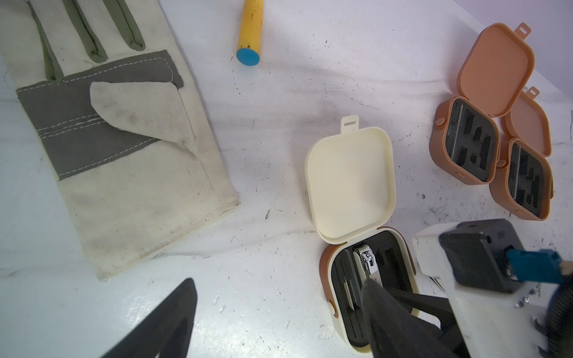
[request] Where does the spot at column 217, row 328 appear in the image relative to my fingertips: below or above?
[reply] below
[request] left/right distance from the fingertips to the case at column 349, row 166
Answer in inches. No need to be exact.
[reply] 3 inches to the right
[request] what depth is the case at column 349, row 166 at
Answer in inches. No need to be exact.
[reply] 9 inches
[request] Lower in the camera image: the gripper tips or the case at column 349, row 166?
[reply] the gripper tips
